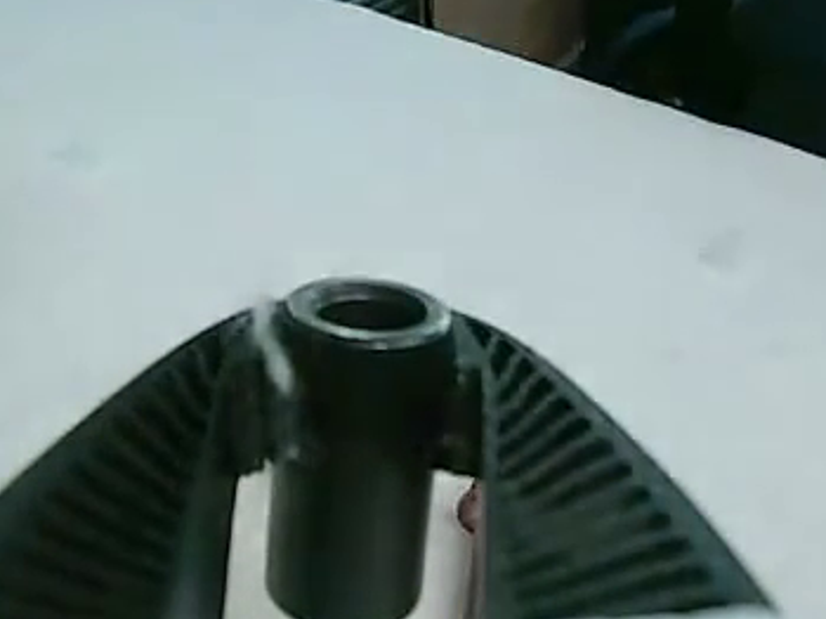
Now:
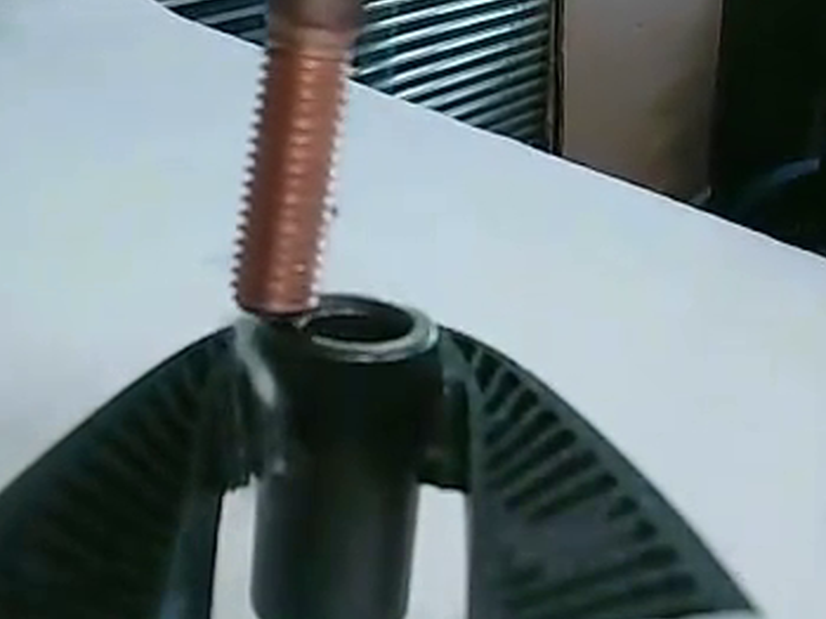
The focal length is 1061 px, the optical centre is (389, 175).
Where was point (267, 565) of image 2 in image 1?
on the gripper
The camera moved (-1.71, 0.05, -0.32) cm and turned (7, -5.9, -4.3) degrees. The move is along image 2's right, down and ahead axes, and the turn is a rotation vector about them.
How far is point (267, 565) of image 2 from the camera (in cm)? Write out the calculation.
In image 1: it moves with the camera, so can't triangulate
Estimated depth ≈ 12.6 cm
